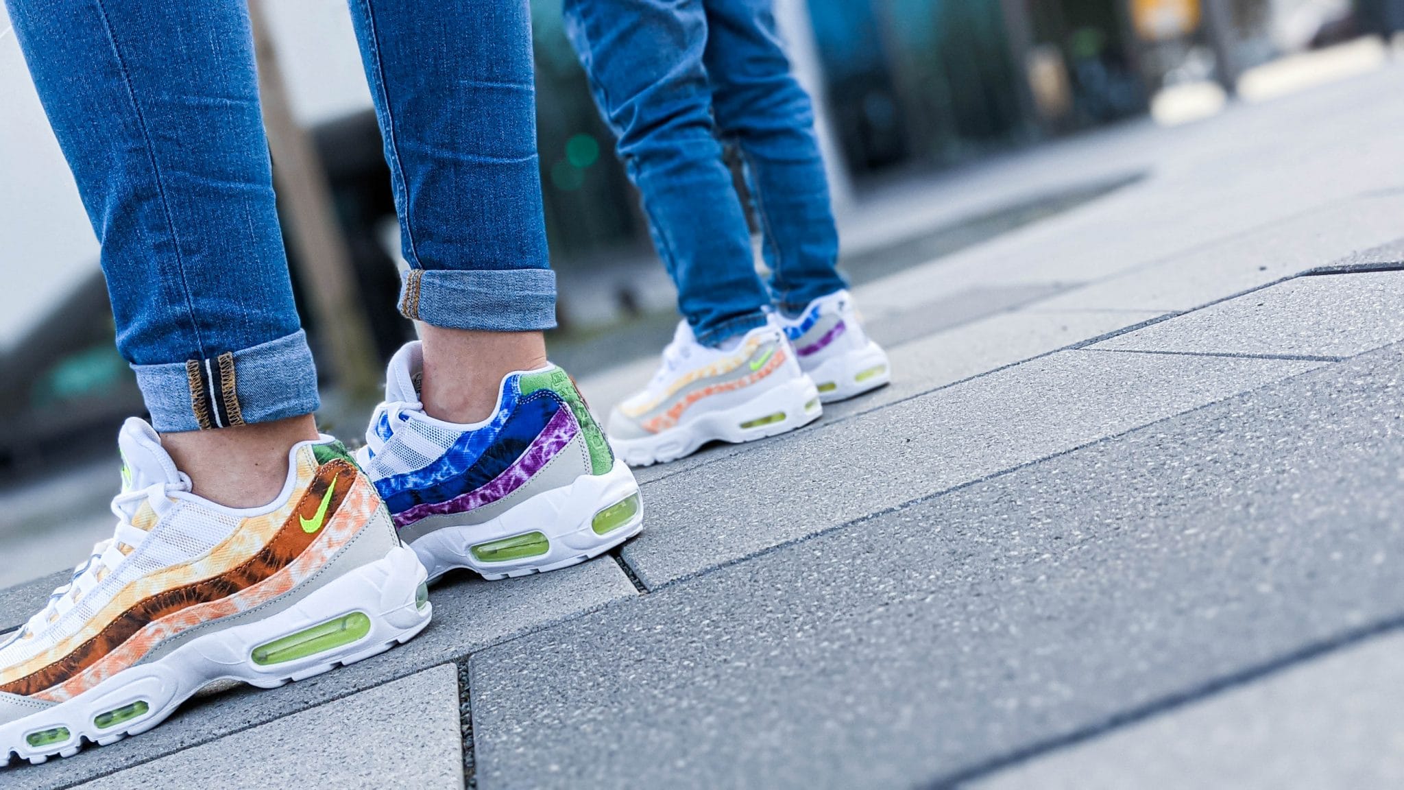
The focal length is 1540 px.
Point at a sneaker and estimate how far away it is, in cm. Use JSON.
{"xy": [500, 476], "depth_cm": 93.5}
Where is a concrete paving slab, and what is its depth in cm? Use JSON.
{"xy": [920, 453], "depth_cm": 98.6}
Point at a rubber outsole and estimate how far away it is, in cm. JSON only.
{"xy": [539, 520], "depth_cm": 93.4}
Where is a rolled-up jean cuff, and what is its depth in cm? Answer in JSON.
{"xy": [232, 387], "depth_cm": 81.2}
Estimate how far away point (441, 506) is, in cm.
94.5
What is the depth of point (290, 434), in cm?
85.6
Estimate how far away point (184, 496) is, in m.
0.832
